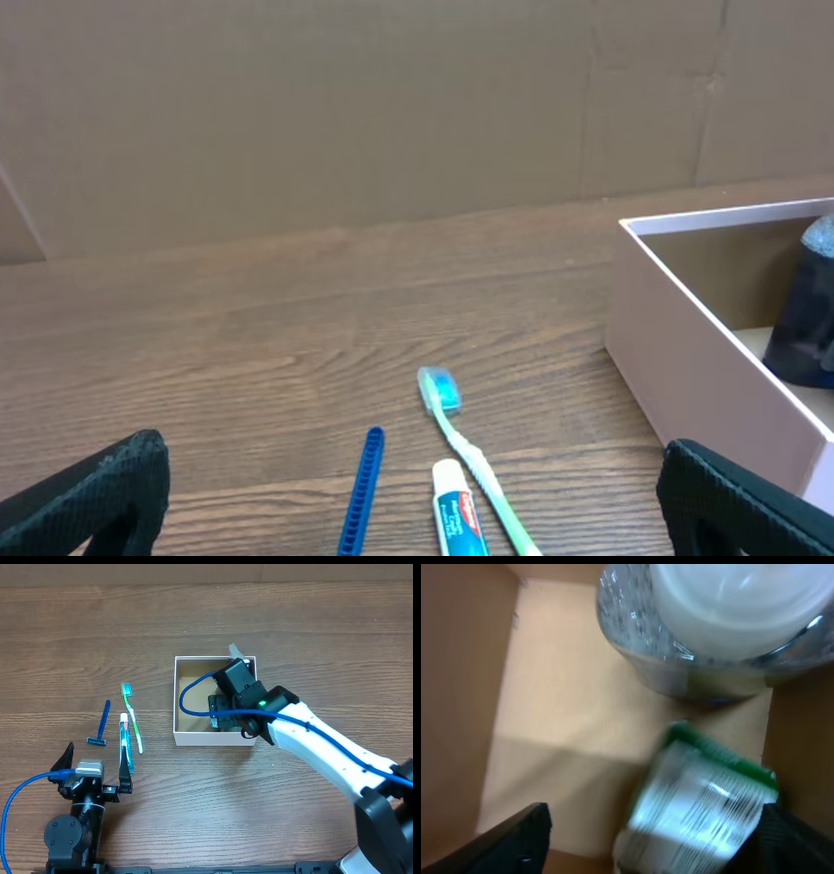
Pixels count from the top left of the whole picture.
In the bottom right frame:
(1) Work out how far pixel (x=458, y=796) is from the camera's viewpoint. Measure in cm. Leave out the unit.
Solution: 18.4
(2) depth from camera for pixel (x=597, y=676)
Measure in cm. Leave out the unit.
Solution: 19.4
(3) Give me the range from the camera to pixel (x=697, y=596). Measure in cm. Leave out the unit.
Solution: 6.3
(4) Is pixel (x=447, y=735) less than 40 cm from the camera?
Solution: Yes
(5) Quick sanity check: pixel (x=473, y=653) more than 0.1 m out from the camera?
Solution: Yes
